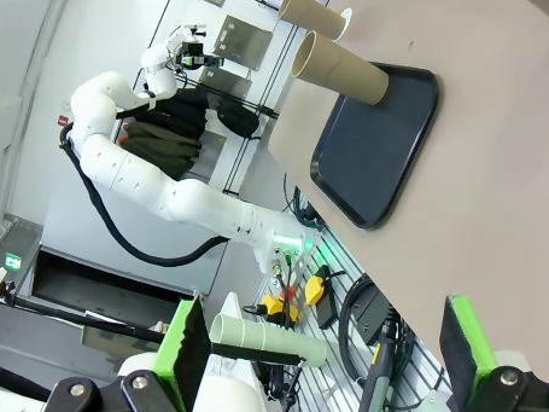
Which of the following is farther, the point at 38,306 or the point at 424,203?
the point at 38,306

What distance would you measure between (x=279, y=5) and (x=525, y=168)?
4191 mm

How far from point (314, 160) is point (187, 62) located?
2.043 feet

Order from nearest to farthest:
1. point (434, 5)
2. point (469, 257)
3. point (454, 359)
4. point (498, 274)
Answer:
point (454, 359)
point (498, 274)
point (469, 257)
point (434, 5)

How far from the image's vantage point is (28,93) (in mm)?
3845

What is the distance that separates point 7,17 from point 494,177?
380.1cm

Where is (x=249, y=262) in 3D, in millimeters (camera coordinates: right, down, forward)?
(-229, 506, 3872)

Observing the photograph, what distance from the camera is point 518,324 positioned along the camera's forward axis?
0.363 m

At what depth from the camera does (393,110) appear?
68.8 cm

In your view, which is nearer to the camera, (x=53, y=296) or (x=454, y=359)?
(x=454, y=359)

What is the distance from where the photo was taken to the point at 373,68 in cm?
71.7

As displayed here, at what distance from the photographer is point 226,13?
13.569 feet

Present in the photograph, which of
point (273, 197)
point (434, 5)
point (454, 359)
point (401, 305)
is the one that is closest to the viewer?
point (454, 359)

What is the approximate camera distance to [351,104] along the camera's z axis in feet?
2.762

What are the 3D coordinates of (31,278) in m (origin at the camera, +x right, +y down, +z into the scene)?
(-3.022, 0.915, 4.816)

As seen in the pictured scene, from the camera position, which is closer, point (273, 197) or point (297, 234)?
point (297, 234)

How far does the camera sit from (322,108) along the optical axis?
991 mm

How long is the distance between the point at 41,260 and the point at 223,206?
16.625 feet

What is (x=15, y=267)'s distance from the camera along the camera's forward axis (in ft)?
14.482

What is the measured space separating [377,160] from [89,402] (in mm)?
652

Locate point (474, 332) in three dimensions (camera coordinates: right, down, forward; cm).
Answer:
(5.3, 3.5, 10.6)

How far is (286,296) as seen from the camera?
3.653 ft

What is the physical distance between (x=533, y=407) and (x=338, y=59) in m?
0.669
